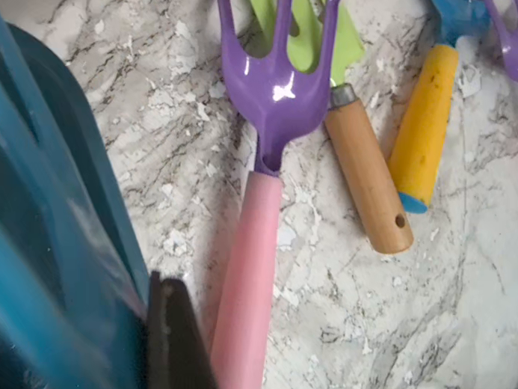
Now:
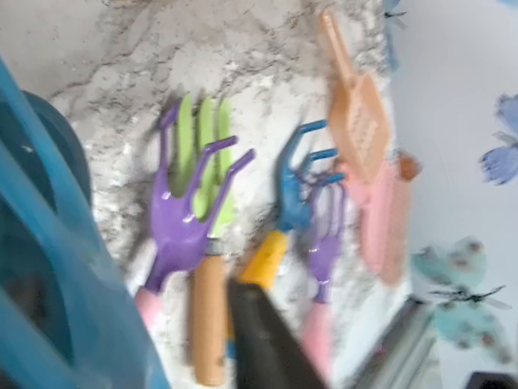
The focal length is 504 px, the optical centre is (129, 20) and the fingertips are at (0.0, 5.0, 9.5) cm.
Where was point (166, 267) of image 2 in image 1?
[277, 141]
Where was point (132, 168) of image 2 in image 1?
[197, 47]
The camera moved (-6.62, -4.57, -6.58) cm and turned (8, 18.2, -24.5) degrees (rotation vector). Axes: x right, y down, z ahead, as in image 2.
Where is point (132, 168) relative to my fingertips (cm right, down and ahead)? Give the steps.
Same point in image 1: (197, 47)
Lens distortion: small
Corrected for the turn = (197, 47) rotated by (-8, -18.2, 24.5) degrees = (6, 110)
Parallax in x = 6 - 132 = -126 px
Pixels from centre = 6 - 129 = -123 px
Depth = (focal length * move right - pixels from centre * move ahead) / parallax = (504 * (-6.62) - (-123) * (-6.58)) / (-126) = (-3336.48 - 809.34) / (-126) = -4145.82 / (-126) = 32.9 cm
Right of the camera ~ 0.2 cm
Down from the camera ~ 9.0 cm
From the fingertips = (right, down, depth) - fingertips = (0.2, 9.0, 32.9) - (0.0, 5.0, 9.5) = (0.2, 4.0, 23.4) cm
If I closed now, would that point be between the fingertips? no
